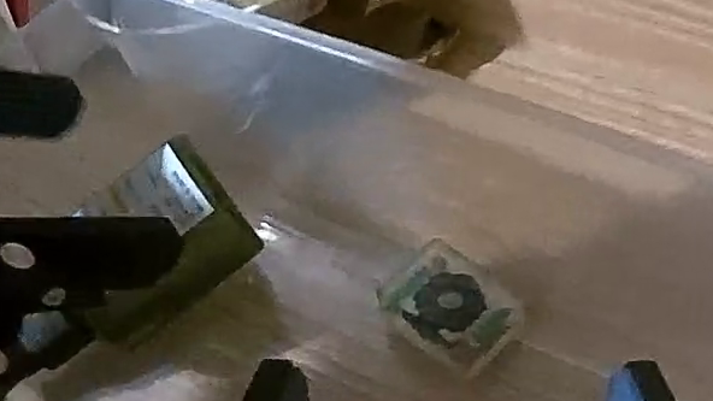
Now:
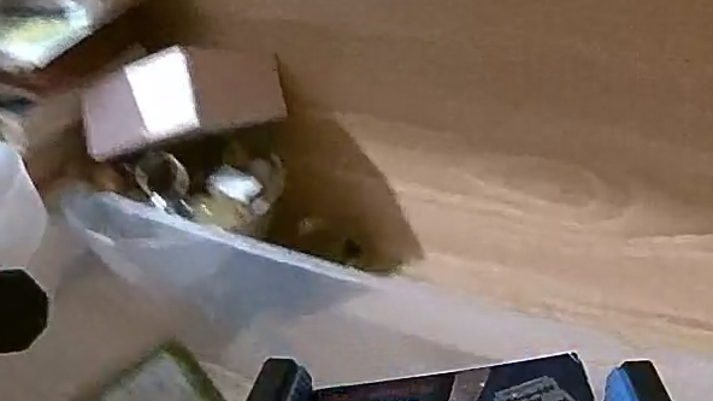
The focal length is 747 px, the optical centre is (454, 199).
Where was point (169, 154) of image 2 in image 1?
out of view
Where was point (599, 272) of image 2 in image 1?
out of view
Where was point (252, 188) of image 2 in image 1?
out of view
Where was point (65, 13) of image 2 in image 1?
out of view
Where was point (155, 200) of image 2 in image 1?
out of view
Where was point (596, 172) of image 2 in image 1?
out of view
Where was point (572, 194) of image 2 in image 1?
out of view
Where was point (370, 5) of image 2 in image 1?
out of view
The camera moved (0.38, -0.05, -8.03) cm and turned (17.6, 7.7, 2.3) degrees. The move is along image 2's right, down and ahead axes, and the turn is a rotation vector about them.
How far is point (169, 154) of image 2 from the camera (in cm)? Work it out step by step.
Same point in image 1: out of view, so can't triangulate
Estimated depth ≈ 32.0 cm
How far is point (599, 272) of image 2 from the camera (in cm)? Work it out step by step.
Same point in image 1: out of view, so can't triangulate
Estimated depth ≈ 35.8 cm
